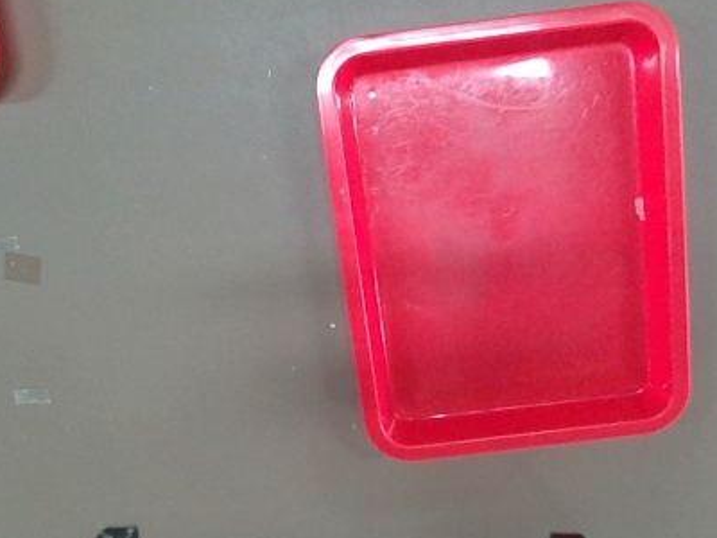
The distance from the camera to pixel column 549, row 219 comes out to 0.546 m.
In camera coordinates, pixel column 47, row 434 has a depth of 0.611 m.
Pixel column 486, row 312 sits 0.564 m from the camera.
The distance from the camera to pixel column 250, row 348 is 0.585 m.
From the viewpoint of this photo, pixel column 133, row 314 is 0.586 m away.
In camera coordinates, pixel column 207, row 9 has a depth of 0.536 m.
